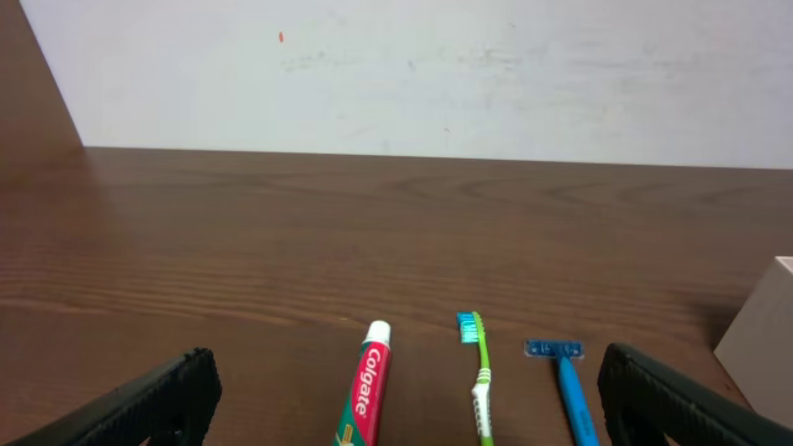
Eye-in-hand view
Would the left-right distance between the blue razor @ [563, 351] and the toothpaste @ [362, 415] start shrinking if the blue razor @ [563, 351] rolled toward the right of the picture?
No.
If someone pokes the right side of the toothpaste @ [362, 415] from the camera's perspective, does it slide farther or closer with respect to the blue razor @ [563, 351]?
Farther.
